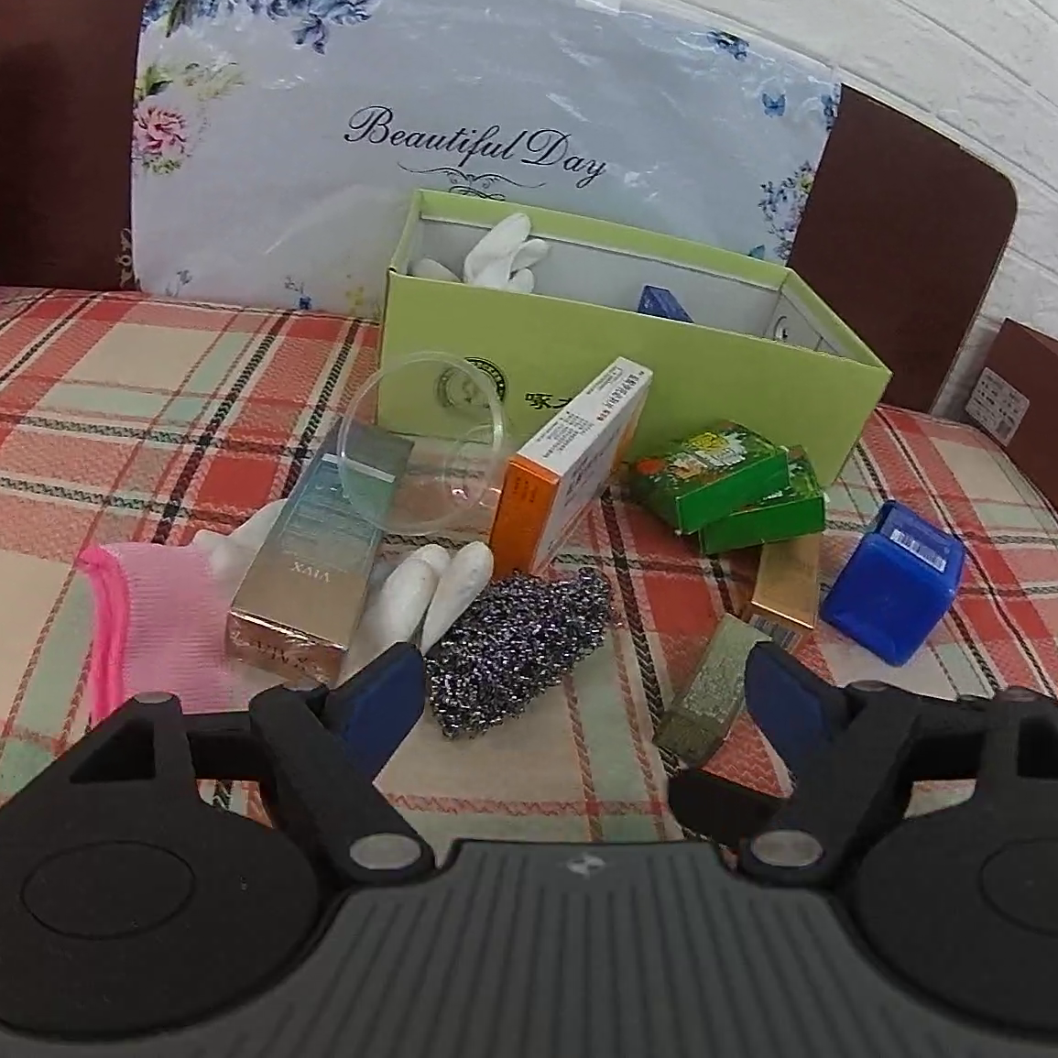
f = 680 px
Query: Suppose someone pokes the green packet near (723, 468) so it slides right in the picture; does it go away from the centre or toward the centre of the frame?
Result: away from the centre
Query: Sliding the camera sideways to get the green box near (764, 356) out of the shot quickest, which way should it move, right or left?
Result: left
